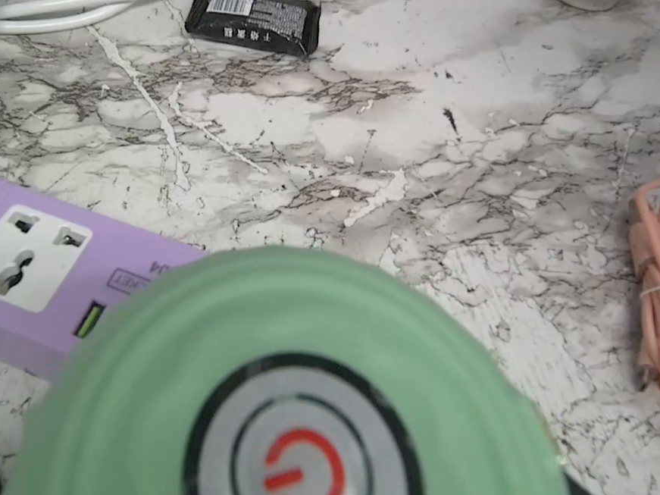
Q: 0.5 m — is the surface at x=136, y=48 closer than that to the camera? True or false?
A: true
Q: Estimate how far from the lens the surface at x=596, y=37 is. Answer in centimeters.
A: 36 cm
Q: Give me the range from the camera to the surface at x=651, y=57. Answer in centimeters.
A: 36 cm
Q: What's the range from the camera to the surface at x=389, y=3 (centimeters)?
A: 35 cm
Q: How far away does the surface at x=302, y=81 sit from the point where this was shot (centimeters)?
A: 28 cm
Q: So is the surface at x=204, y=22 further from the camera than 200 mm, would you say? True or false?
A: true
